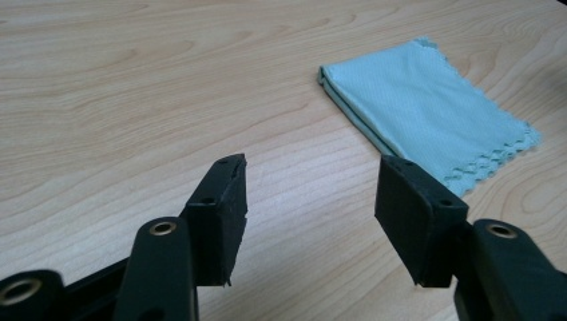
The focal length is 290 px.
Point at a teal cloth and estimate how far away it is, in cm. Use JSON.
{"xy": [425, 117], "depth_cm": 21.6}
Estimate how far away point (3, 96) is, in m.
0.17
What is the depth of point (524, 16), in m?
0.36
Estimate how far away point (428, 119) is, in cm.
21.4
